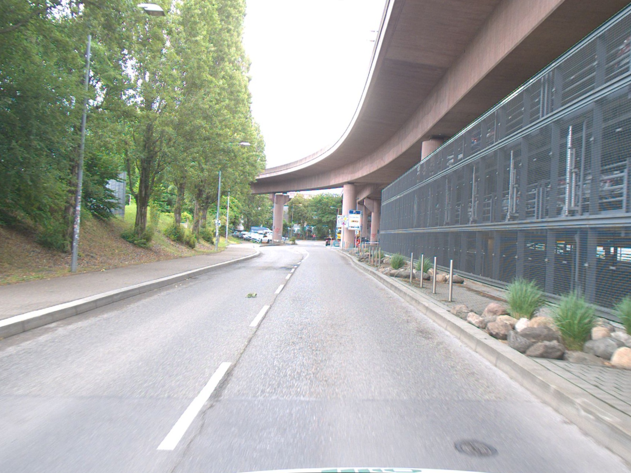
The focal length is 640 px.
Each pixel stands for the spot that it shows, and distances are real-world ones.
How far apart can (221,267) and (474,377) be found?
22414mm

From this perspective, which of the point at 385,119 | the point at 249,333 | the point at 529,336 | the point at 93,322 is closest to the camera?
the point at 529,336

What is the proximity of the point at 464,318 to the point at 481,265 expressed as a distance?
1298 cm

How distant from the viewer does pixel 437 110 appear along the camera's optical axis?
3845 centimetres

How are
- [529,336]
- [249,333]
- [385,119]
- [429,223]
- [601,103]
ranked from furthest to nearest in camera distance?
1. [385,119]
2. [429,223]
3. [601,103]
4. [249,333]
5. [529,336]

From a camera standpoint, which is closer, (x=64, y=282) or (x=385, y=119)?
(x=64, y=282)

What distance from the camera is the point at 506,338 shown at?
9128mm

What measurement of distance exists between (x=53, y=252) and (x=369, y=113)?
31.9 metres

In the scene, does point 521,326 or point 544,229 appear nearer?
point 521,326

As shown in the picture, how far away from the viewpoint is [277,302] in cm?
1436

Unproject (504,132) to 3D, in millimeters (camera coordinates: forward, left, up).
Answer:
(20848, -6275, 3286)

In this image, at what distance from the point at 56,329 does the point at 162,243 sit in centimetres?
3100

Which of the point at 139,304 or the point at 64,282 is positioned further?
the point at 64,282

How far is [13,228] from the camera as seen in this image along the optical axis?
2403cm

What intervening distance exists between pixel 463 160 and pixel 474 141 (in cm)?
189

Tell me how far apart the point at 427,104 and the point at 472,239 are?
2022 cm

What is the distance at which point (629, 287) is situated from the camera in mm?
11800

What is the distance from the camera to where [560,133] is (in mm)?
15788

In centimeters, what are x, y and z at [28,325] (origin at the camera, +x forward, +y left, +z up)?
(964, 426, -126)

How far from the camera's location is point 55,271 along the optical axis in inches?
814

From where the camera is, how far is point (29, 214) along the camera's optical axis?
24102 millimetres

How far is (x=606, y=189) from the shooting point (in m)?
13.3

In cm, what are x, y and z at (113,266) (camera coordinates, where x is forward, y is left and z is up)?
(2453, 767, -107)
